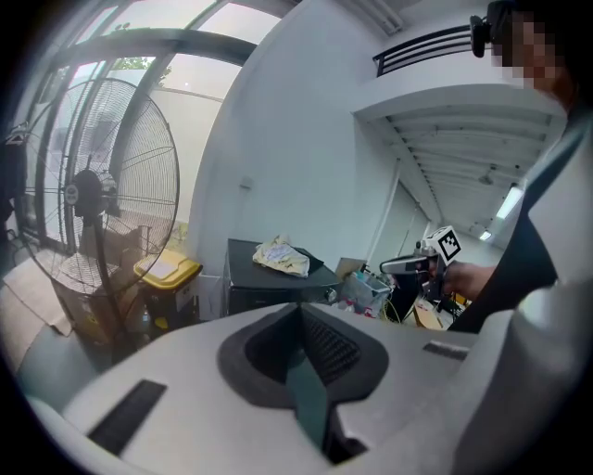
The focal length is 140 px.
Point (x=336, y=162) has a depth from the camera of 1.315 m.
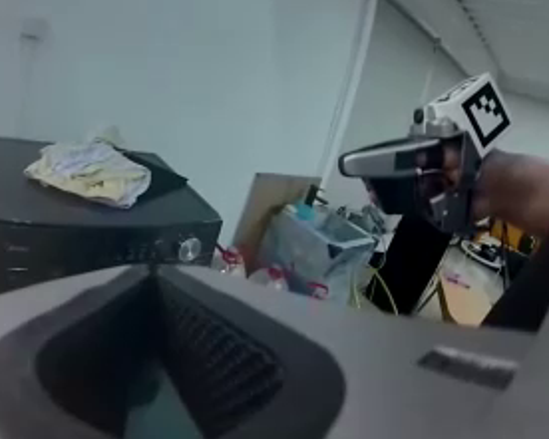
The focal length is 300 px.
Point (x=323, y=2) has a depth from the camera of 1.598 m.
